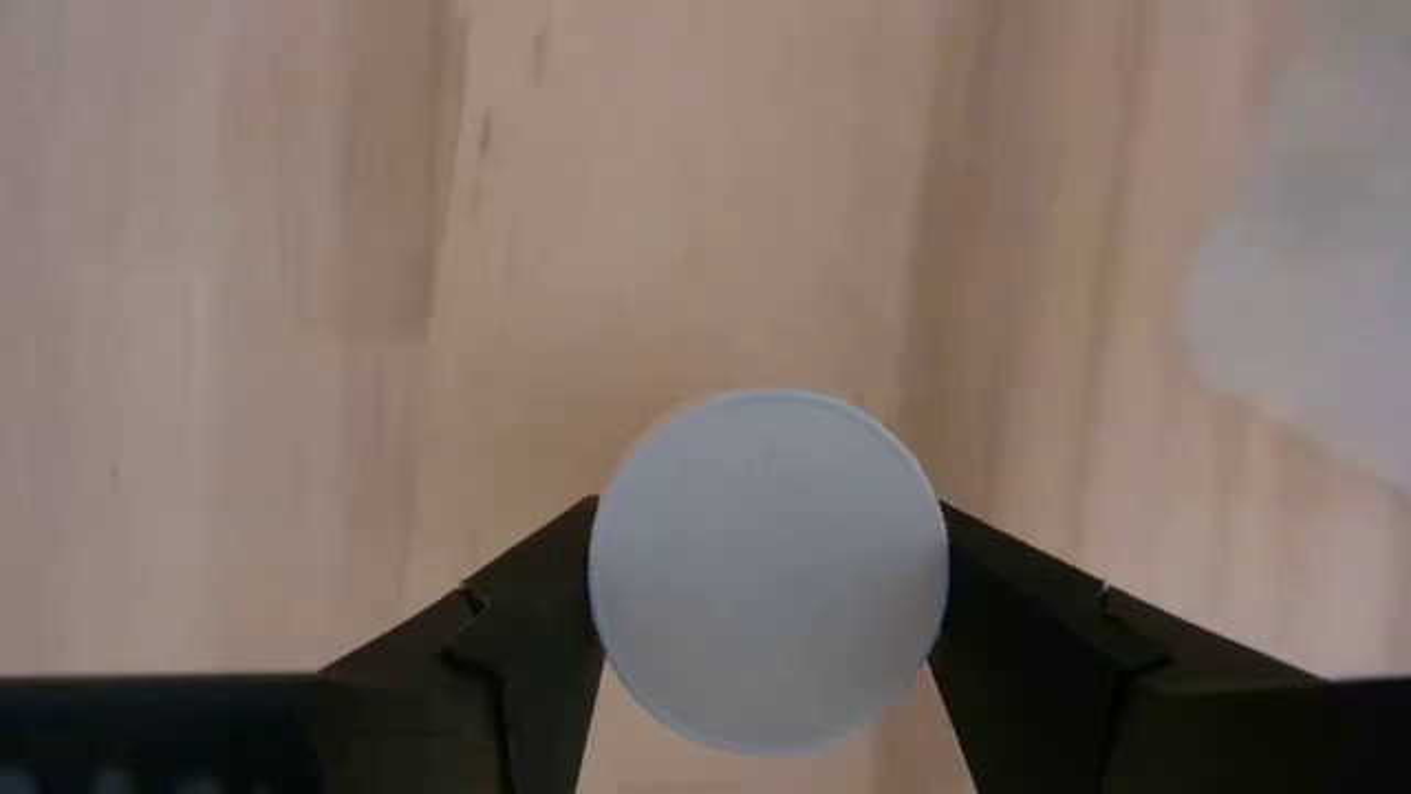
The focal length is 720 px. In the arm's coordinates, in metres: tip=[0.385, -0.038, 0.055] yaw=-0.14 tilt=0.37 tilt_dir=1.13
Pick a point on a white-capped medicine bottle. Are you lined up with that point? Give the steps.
White-capped medicine bottle: pixel (768, 567)
Going straight down, the gripper lands at: (770, 522)
Error right in the picture ≈ -0.005 m
Error up in the picture ≈ -0.002 m
Picture right, in the arm's axes = (cos(yaw), sin(yaw)) = (cos(-0.14), sin(-0.14)) = (0.990, -0.140)
Picture up, in the arm's axes = (-sin(yaw), cos(yaw)) = (0.140, 0.990)
Move = error right * picture right + error up * picture up = -0.005 * (0.990, -0.140) + (-0.002) * (0.140, 0.990) = (-0.005, -0.001) m
New position = tip + move = (0.385, -0.038) + (-0.005, -0.001) = (0.380, -0.039) m
Distance to move = sqrt((-0.005)^2 + (-0.001)^2) = 0.005 m
Lined up (within 0.02 m)? 0.005 < 0.02, so yes
